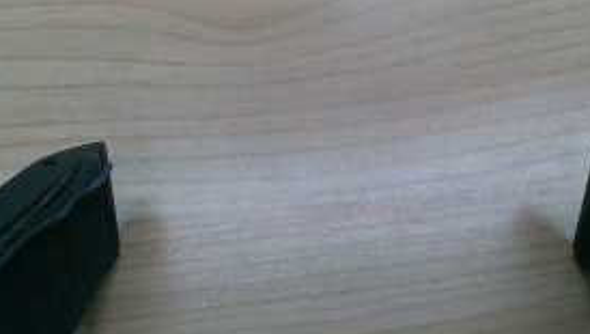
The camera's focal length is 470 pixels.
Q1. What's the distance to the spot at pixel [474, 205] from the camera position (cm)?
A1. About 10.0 centimeters

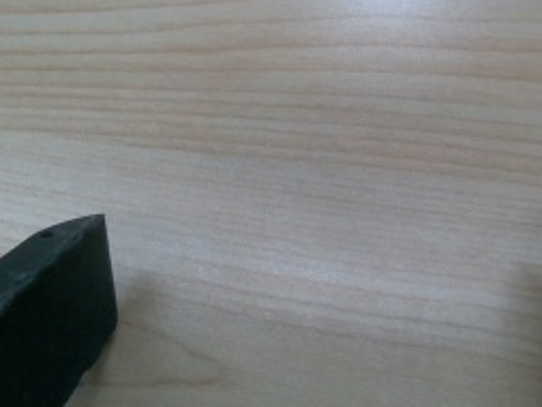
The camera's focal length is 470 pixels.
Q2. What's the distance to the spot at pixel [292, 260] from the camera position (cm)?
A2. About 10.2 centimeters

